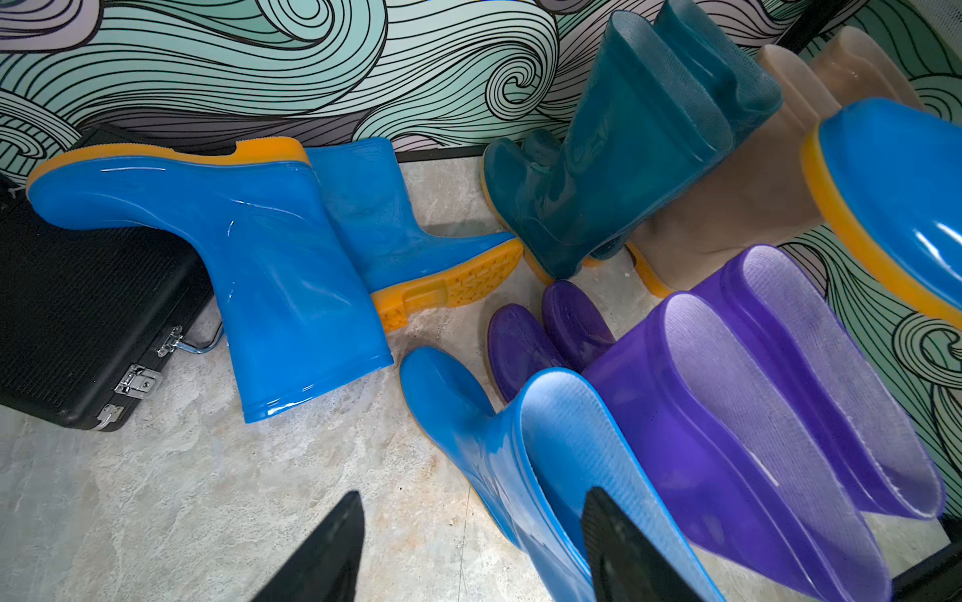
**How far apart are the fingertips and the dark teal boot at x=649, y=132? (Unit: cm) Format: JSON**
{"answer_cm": 32.0}

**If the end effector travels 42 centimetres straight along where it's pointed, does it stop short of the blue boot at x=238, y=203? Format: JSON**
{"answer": false}

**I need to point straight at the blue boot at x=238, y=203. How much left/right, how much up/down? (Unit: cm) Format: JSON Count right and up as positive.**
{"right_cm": -25.3, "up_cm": 1.8}

